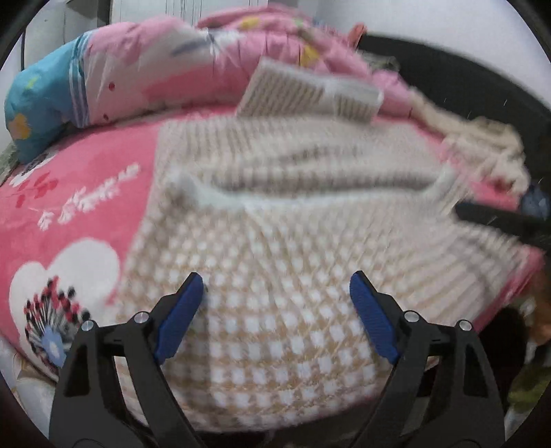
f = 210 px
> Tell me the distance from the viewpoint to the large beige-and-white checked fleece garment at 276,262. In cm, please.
about 14.4 cm
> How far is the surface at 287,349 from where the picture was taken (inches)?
about 4.1 in
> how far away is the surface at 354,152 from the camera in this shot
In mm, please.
about 247 mm
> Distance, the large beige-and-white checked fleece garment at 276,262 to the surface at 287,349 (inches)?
about 2.3 in
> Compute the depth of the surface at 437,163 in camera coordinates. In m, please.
about 0.281 m
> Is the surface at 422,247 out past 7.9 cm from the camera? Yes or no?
yes
